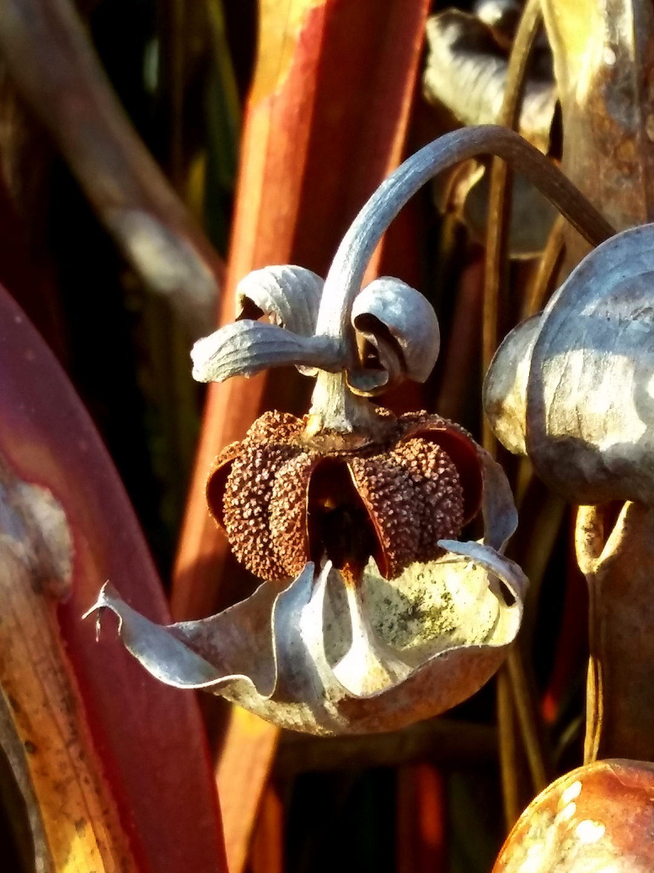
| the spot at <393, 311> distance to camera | 3.9in |
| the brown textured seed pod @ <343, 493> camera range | 4.2in |
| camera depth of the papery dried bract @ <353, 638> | 4.6in |
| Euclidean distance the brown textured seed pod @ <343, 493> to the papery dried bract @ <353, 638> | 0.6in |
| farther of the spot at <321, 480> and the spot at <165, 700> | The spot at <165, 700> |
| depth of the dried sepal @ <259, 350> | 3.8in |
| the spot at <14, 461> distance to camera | 5.1in |
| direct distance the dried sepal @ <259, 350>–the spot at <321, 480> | 0.5in |
